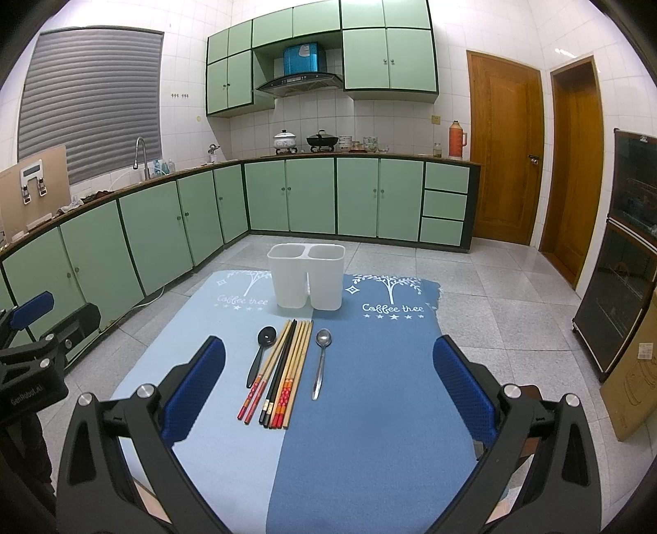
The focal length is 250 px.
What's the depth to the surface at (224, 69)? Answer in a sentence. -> The z-distance from the camera to the surface at (224, 69) is 1.85 meters.
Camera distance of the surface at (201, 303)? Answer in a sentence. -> In camera coordinates, the surface at (201, 303) has a depth of 0.55 meters.
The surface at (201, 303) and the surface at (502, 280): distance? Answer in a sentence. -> The distance from the surface at (201, 303) to the surface at (502, 280) is 1.90 meters.
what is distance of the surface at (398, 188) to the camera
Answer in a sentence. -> The picture puts the surface at (398, 188) at a depth of 1.92 meters.
